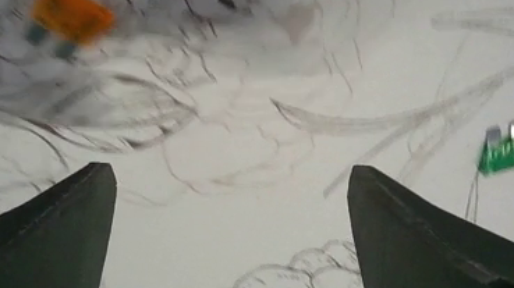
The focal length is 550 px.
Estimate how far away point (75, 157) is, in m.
0.168
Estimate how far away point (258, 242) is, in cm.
20.6
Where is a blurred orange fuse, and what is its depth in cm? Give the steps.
Pixel: (71, 13)
Edges: (33, 3), (93, 41)
Apparent span = sqrt((93 - 33)^2 + (41 - 3)^2) = 71 px
Physical span ≈ 1.8 cm
Depth = focal length * physical span / apparent span = 550 * 1.8 / 71 = 13.9 cm
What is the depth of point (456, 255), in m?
0.083
